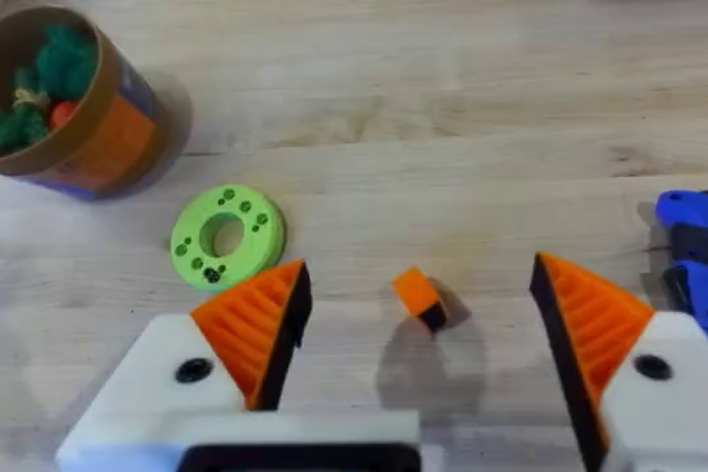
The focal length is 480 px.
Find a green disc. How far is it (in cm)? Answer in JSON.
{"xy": [227, 203], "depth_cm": 39.0}
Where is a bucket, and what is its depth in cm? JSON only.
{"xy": [98, 152], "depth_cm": 37.4}
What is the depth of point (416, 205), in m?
0.390
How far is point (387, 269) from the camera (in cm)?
37.6
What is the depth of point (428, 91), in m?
0.422
